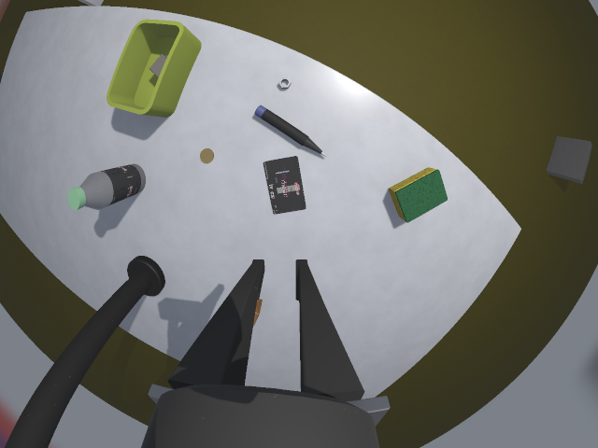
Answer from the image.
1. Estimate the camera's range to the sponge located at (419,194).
0.331 m.
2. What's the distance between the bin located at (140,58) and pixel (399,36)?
1.097 m.
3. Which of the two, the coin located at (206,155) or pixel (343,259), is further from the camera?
Pixel (343,259).
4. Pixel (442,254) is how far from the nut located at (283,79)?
0.426 m.
